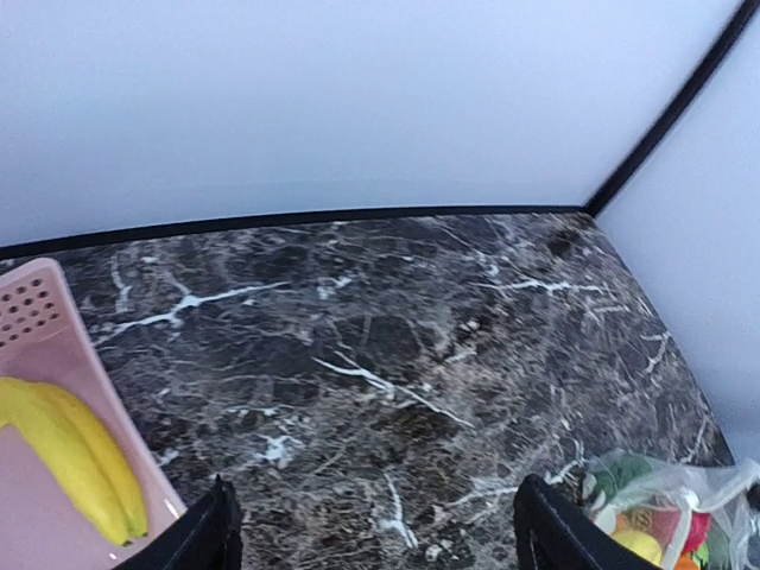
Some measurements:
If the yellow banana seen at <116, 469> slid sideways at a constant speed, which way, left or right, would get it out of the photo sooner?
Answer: left
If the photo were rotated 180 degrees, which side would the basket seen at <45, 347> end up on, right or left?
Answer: right
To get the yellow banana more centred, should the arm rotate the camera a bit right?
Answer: no
